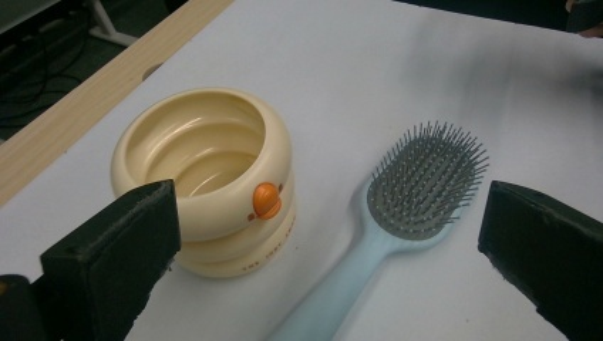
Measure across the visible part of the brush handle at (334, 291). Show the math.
True span ≈ 2.5 cm
Endpoints: (323, 280), (351, 306)
Span in pixels = √((351 − 323)² + (306 − 280)²) = 38 px
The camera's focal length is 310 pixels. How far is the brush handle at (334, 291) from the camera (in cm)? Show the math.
Depth = focal length × true span ÷ span in pixels = 310 × 2.5 ÷ 38 = 20.4 cm
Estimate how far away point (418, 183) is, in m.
0.234
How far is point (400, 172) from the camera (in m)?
0.240
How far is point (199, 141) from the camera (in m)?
0.220
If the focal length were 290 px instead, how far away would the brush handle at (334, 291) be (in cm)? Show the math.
Depth = focal length × true span ÷ span in pixels = 290 × 2.5 ÷ 38 = 19.1 cm
